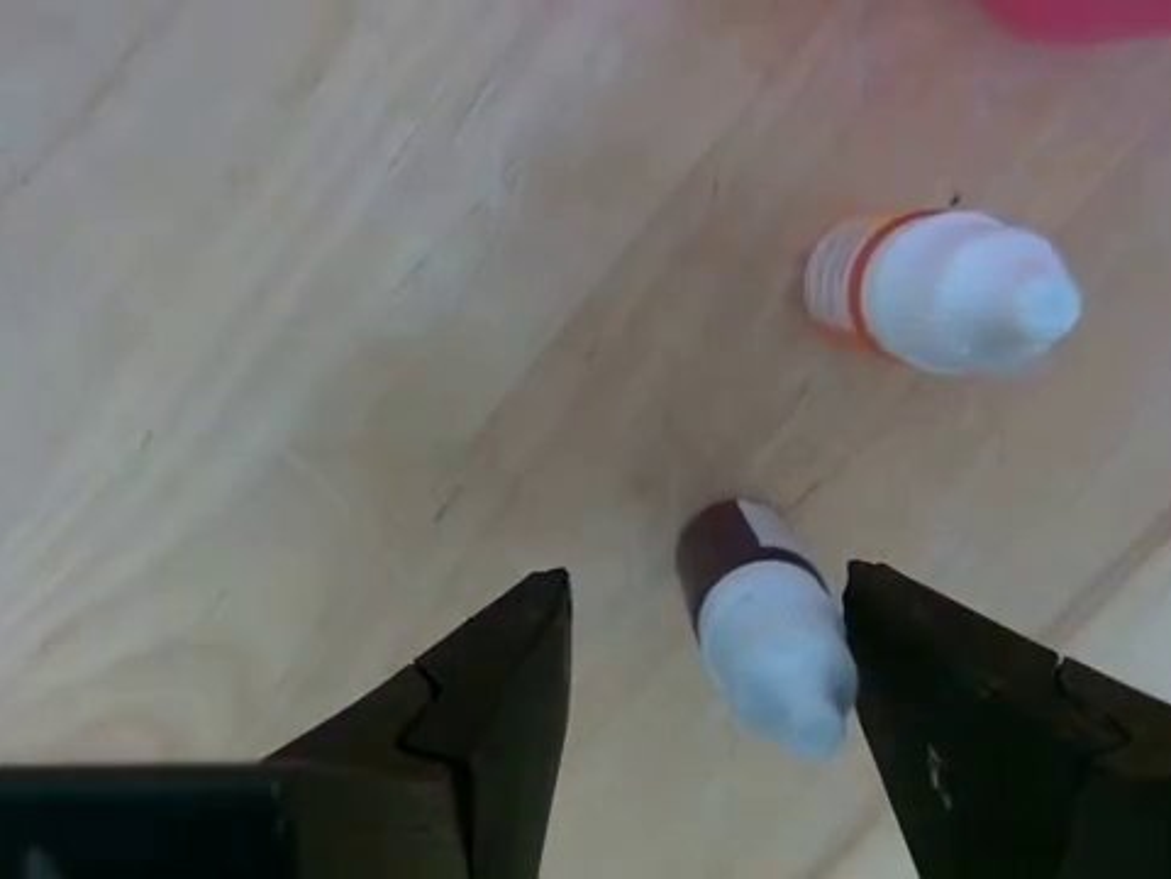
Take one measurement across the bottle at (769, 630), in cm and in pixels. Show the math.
True span: about 1.7 cm
Opposite edges: (701, 650), (839, 611)
Apparent span = sqrt((839 - 701)^2 + (650 - 611)^2) = 143 px
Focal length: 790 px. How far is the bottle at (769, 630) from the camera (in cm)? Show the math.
Depth = focal length * true span / apparent span = 790 * 1.7 / 143 = 9.4 cm
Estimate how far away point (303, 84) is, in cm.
10.9
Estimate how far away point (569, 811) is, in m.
0.146
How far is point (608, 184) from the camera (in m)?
0.114
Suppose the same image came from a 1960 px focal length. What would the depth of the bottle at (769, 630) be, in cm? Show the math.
Depth = focal length * true span / apparent span = 1960 * 1.7 / 143 = 23.3 cm
